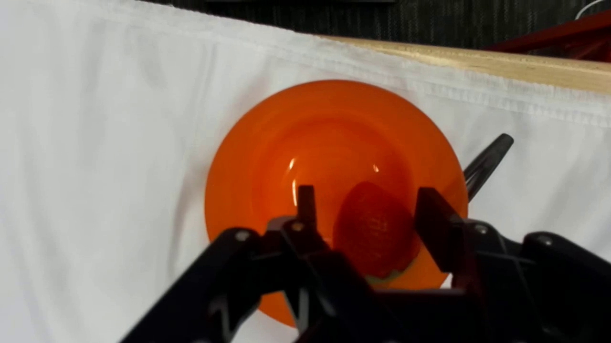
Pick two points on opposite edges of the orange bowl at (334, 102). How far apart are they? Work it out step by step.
Physical span ≈ 12.2 cm
Edge pixels: (205, 190), (444, 136)
Span in the image = √((444 - 205)² + (190 - 136)²) = 245 px
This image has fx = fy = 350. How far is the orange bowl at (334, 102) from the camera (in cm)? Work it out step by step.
Depth = focal length · physical span / span in the image = 350 · 12.2 / 245 = 17.4 cm
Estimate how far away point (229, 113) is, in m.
0.203
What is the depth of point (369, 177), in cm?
18.2
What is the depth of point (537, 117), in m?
0.191
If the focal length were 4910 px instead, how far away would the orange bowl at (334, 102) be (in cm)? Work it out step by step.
Depth = focal length · physical span / span in the image = 4910 · 12.2 / 245 = 244.5 cm
